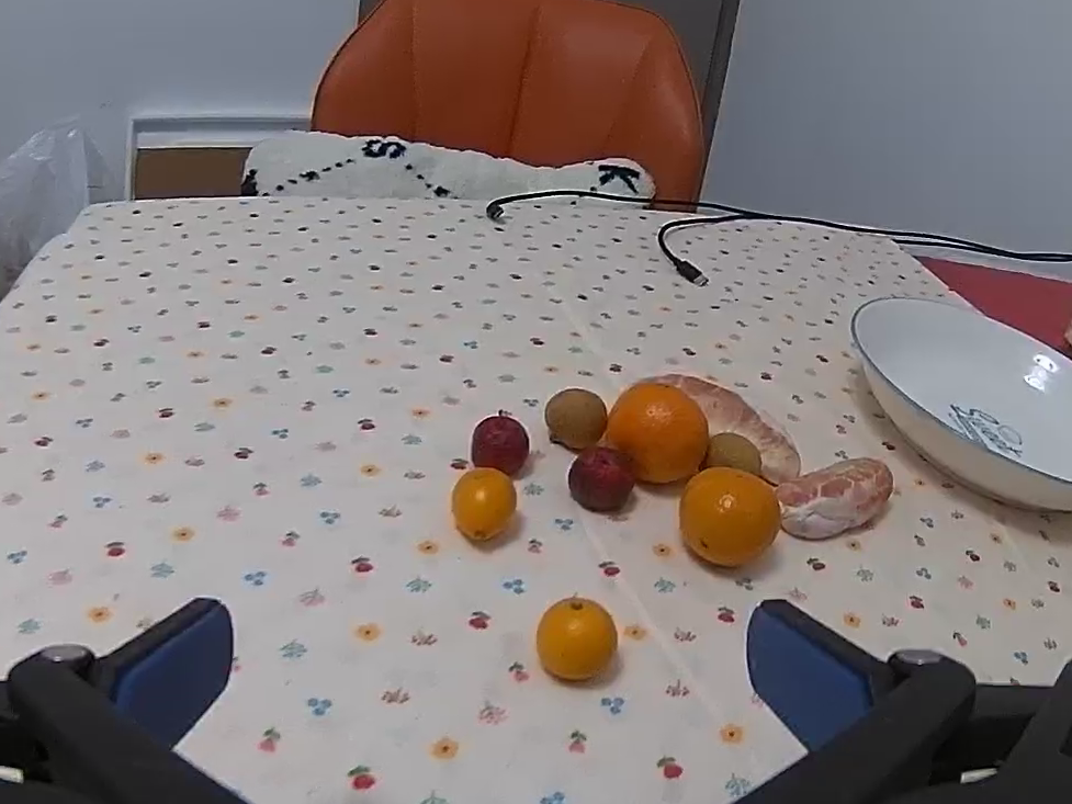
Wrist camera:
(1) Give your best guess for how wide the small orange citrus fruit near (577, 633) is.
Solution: About 0.025 m
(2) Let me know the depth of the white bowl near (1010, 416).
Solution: About 0.435 m
